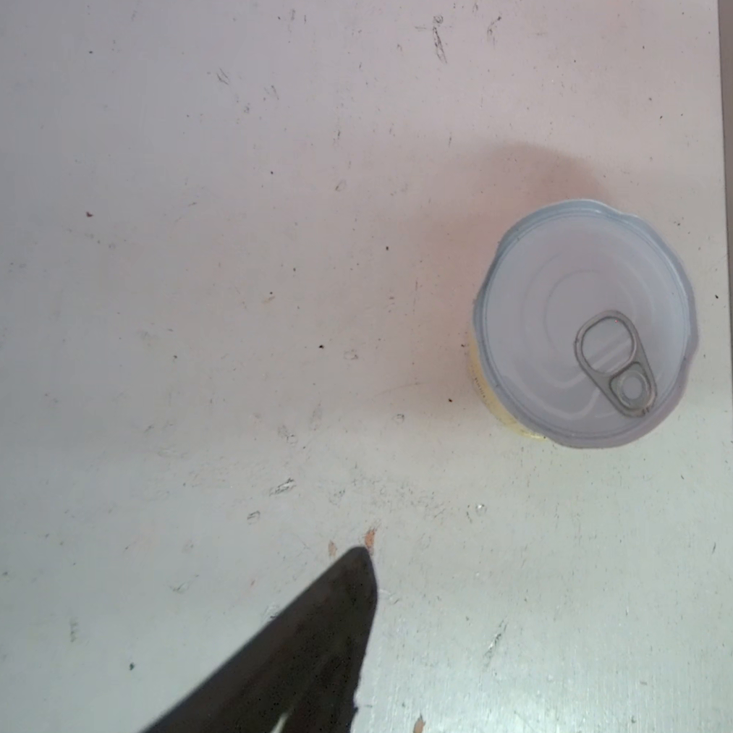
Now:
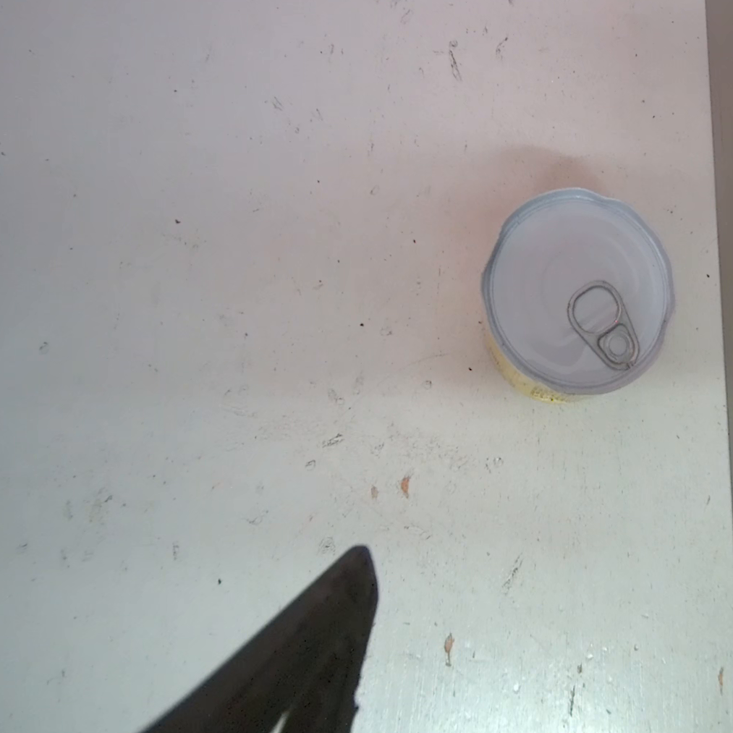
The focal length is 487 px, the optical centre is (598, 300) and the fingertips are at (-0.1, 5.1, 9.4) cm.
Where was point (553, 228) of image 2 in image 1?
[559, 245]
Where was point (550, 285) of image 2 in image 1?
[554, 313]
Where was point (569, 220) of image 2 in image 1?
[578, 237]
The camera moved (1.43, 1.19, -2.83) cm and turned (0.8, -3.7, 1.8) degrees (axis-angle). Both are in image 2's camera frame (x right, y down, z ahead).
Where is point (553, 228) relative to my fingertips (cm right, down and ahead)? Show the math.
Match in image 1: (559, 245)
Lens distortion: small
Corrected for the turn = (559, 245) rotated by (-0.8, 3.7, -1.8) degrees = (589, 253)
Parallax in x = 589 - 553 = 36 px
Pixels from centre = 589 - 598 = -9 px
Depth = (focal length × move right - pixels from centre × move ahead) / parallax = (487 × 1.43 - (-9) × (-2.83)) / 36 = (696.41 - 25.47) / 36 = 670.94 / 36 = 18.6 cm
Right of the camera ≈ -1.7 cm
Down from the camera ≈ -2.6 cm
Offset = (right, down, depth) - fingertips = (-1.7, -2.6, 18.6) - (-0.1, 5.1, 9.4) = (-1.6, -7.7, 9.2) cm
Between the fingers? no
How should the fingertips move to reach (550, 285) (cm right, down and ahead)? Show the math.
Match in image 1: (554, 313)
Lens distortion: small
Corrected for the turn = (554, 313) rotated by (-0.8, 3.7, -1.8) degrees = (586, 321)
Parallax in x = 586 - 550 = 36 px
Pixels from centre = 586 - 598 = -12 px
Depth = (focal length × move right - pixels from centre × move ahead) / parallax = (487 × 1.43 - (-12) × (-2.83)) / 36 = (696.41 - 33.96) / 36 = 662.45 / 36 = 18.4 cm
Right of the camera = (x - centre x) × depth / focal length = (550 - 598) × 18.4 / 487 = -1.8 cm
Down from the camera = (y - centre y) × depth / focal length = (285 - 300) × 18.4 / 487 = -0.6 cm
Offset = (right, down, depth) - fingertips = (-1.8, -0.6, 18.4) - (-0.1, 5.1, 9.4) = (-1.7, -5.7, 9.0) cm
Between the fingers? no
